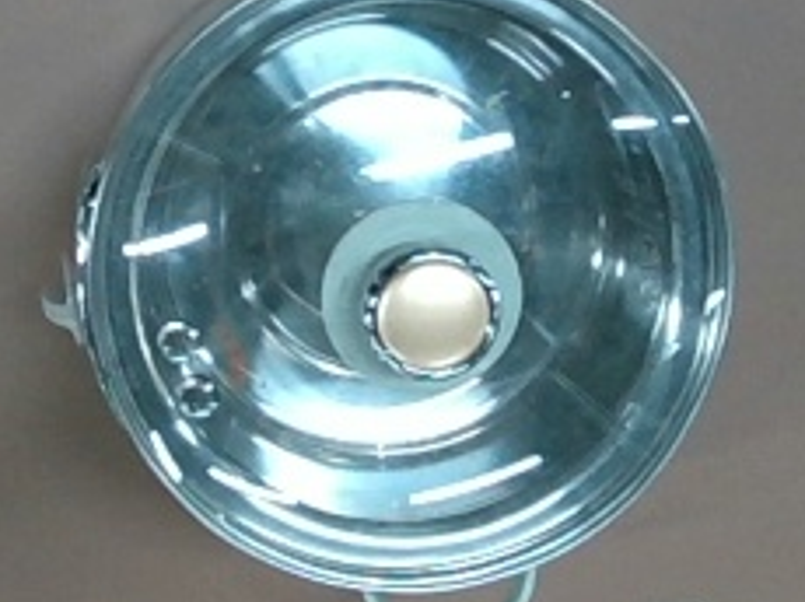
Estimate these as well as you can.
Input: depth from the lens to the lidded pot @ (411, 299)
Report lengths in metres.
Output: 0.450
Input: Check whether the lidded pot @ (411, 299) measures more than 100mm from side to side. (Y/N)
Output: Y.
